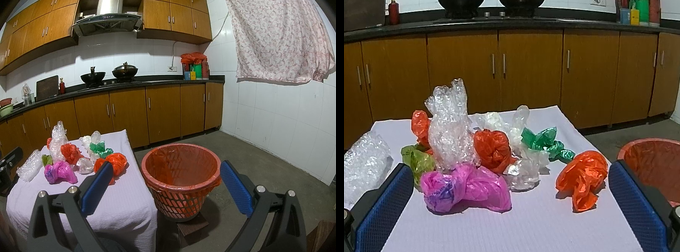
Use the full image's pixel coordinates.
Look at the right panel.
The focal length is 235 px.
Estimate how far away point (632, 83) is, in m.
1.510
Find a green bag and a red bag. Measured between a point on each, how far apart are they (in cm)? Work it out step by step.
Green bag: at (544, 141), depth ~ 46.3 cm
Red bag: at (492, 149), depth ~ 38.0 cm
Gap in the image plane ~ 9.8 cm
Depth gap = 46.3 - 38.0 = 8.3 cm
Total distance = sqrt(gap in the image plane**2 + depth gap**2) = sqrt(9.8**2 + 8.3**2) = 12.8 cm
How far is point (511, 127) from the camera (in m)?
0.532
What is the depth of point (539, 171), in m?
0.434
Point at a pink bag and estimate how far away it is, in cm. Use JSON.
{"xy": [466, 187], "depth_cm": 33.2}
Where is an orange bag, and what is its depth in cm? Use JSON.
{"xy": [583, 178], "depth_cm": 33.3}
